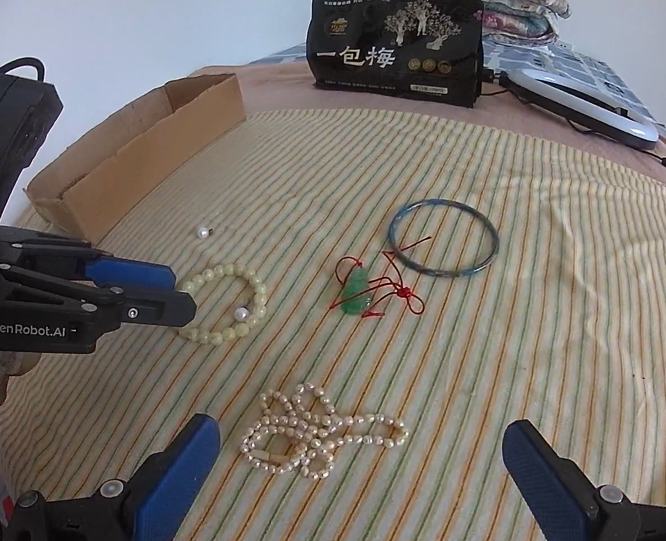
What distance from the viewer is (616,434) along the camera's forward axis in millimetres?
110

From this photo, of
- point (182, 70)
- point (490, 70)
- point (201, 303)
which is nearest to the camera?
point (201, 303)

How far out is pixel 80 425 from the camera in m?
0.15

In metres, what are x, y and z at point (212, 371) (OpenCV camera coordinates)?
(-0.064, 0.051, 0.168)

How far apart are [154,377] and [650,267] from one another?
0.34 meters

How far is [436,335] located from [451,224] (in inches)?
3.37

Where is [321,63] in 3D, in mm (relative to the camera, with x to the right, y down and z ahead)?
(-21, -294, 425)

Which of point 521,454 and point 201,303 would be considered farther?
point 201,303

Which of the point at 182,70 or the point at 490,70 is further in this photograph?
the point at 182,70

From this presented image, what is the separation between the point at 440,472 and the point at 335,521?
0.158 ft

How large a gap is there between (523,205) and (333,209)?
0.14 metres

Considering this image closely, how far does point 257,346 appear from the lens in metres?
0.17

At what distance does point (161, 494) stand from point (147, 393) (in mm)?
120

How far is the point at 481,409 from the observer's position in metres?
0.14

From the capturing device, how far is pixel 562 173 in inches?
9.93

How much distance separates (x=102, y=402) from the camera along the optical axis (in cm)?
16.2

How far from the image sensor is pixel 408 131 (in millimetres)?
318

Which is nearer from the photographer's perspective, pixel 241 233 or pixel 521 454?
pixel 521 454

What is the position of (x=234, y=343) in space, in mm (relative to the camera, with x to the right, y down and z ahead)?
(-54, 38, 178)

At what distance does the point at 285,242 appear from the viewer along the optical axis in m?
0.23

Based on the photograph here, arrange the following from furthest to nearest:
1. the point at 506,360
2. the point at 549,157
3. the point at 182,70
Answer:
the point at 182,70, the point at 549,157, the point at 506,360

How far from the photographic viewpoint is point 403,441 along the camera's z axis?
13.2 cm

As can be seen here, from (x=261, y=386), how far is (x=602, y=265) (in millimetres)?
225
